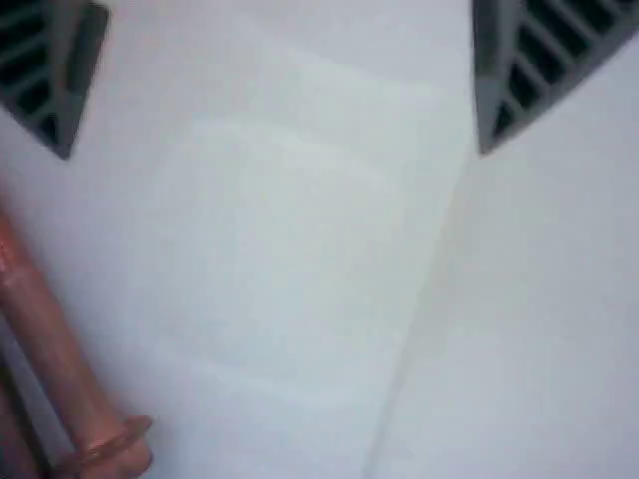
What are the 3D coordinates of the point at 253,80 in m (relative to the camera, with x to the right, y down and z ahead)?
(-0.024, -0.067, 0.199)

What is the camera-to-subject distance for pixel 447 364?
7.62 inches

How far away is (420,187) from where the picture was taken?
0.200 meters

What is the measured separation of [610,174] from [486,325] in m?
0.087

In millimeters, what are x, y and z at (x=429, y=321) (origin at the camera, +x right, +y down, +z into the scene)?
(52, 38, 194)

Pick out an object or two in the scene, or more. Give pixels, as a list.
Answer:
- bolt (60, 370)

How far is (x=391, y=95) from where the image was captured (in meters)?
0.201

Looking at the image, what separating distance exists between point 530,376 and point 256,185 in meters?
0.142

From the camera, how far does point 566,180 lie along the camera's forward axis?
0.660 feet

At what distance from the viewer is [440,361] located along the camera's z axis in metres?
0.194

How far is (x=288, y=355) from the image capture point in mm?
188

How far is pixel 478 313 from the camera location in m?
0.196

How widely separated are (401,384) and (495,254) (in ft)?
0.227

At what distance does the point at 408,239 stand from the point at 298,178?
0.180 feet

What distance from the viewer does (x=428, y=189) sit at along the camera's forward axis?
0.200 meters
